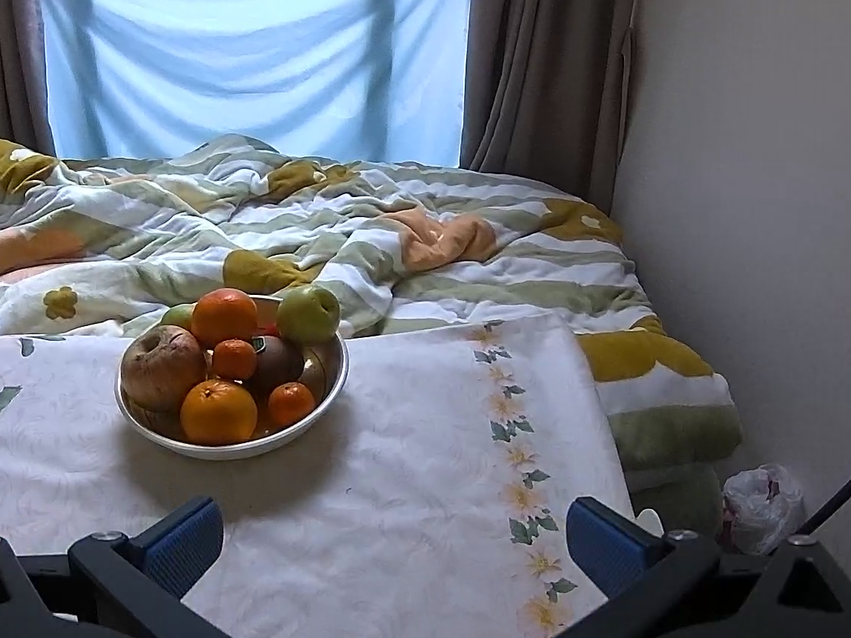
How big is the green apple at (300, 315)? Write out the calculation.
Real size ≈ 5.4 cm
Edge pixels: (276, 315), (339, 315)
Size in the image = 339 − 276 = 63 px
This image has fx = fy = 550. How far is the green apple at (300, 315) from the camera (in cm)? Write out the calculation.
Distance = focal length × real size ÷ size in the image = 550 × 5.4 ÷ 63 = 47.1 cm
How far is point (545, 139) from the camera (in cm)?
141.2
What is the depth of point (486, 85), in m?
1.339
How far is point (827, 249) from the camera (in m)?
0.618
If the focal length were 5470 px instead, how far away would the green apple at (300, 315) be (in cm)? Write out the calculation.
Distance = focal length × real size ÷ size in the image = 5470 × 5.4 ÷ 63 = 468.9 cm
